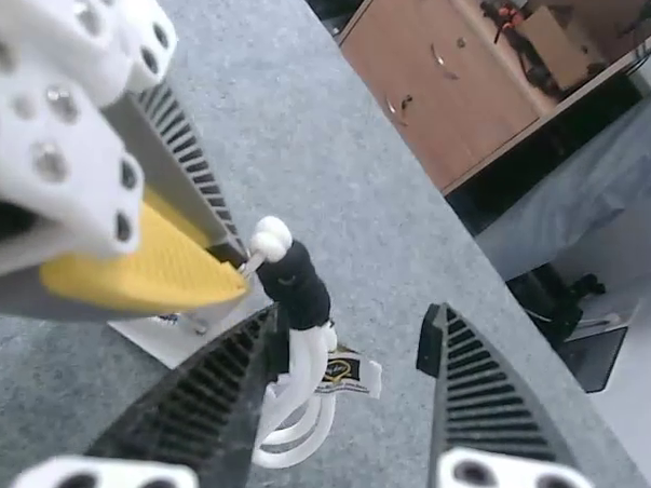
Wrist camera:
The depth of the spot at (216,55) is 18.1 inches.
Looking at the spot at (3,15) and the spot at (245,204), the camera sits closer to the spot at (3,15).
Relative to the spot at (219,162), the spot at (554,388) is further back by 3.4 inches.
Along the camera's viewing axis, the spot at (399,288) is 17.7 inches out.
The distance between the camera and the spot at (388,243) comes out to 18.4 inches.
